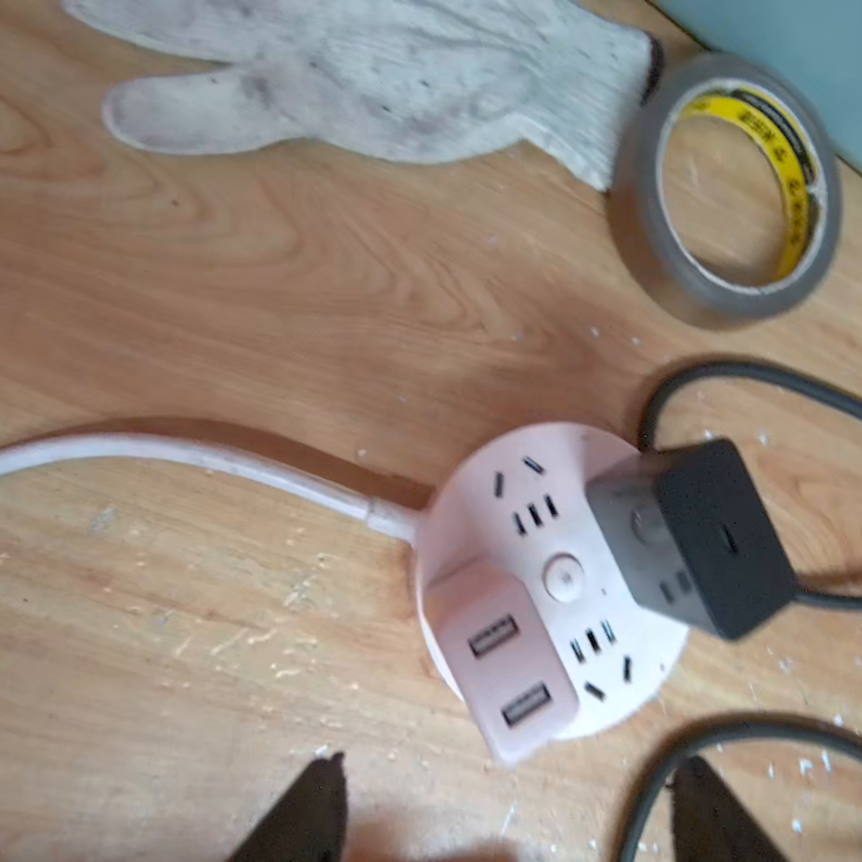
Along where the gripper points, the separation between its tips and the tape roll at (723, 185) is 20.1 centimeters.
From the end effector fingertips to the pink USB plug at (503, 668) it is 4.1 centimeters.
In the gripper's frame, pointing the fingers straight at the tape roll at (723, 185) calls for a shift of 9.8 centimeters to the right and 8.5 centimeters up.
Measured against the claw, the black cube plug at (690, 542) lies right.
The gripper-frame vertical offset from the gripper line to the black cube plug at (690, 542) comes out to 0.9 centimeters up.
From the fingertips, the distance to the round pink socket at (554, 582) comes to 9.3 centimeters.
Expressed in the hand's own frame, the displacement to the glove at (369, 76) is 4.6 centimeters to the left, 11.9 centimeters up and 17.4 centimeters forward.
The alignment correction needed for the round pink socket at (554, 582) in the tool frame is 1.9 centimeters to the right and 2.6 centimeters down.
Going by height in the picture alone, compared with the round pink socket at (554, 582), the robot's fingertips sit lower.
